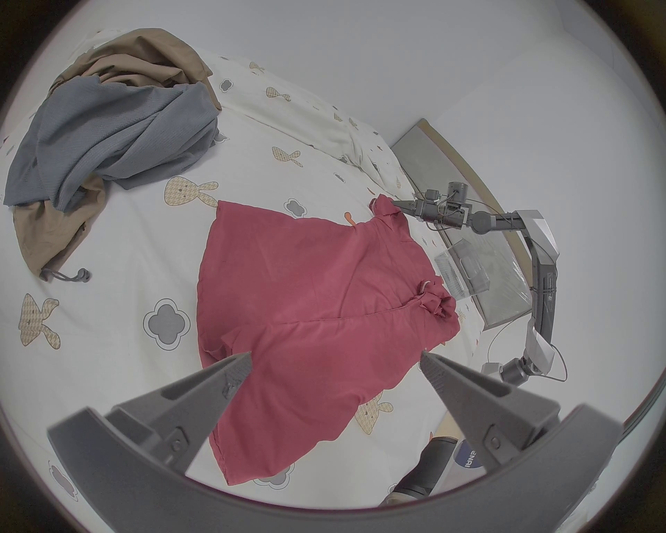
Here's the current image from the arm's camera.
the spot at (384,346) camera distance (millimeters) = 259
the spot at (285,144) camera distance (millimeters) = 420
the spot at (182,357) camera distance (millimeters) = 128
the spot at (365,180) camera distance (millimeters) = 621
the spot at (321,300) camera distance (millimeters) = 242
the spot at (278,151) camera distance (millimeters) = 381
